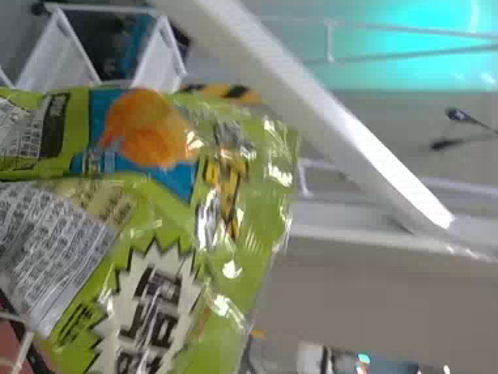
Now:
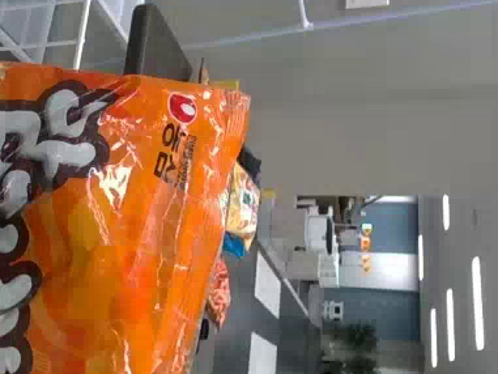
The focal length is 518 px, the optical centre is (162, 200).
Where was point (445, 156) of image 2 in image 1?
[433, 331]
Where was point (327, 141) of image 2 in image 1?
[318, 299]
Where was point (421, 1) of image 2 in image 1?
hidden
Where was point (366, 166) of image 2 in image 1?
[355, 327]
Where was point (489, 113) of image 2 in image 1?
[477, 302]
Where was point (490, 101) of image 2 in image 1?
[477, 292]
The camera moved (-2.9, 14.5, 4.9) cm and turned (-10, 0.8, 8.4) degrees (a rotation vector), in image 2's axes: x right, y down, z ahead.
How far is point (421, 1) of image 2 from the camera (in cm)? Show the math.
In image 1: hidden, so can't triangulate
Estimated depth ~ 138.1 cm
